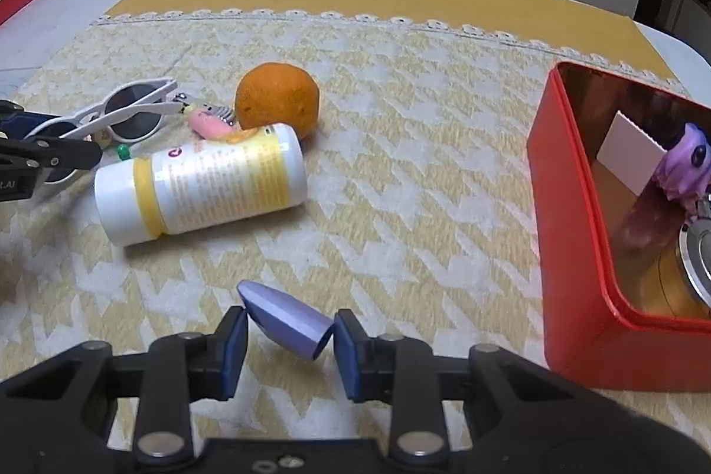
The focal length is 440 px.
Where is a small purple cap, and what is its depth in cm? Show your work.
Location: (293, 324)
Edge pixels: (237, 291), (325, 344)
Apparent size = sqrt((325 - 237)**2 + (344 - 291)**2) = 103 px
Actual size ~ 3.4 cm
Depth = focal length * actual size / apparent size = 440 * 3.4 / 103 = 14.5 cm
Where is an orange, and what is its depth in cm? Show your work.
Location: (273, 93)
Edge pixels: (236, 91), (318, 106)
Apparent size = sqrt((318 - 236)**2 + (106 - 91)**2) = 83 px
Actual size ~ 5.1 cm
Depth = focal length * actual size / apparent size = 440 * 5.1 / 83 = 27.0 cm
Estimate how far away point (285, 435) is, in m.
0.17
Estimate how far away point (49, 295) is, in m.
0.22
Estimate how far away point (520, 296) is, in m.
0.20
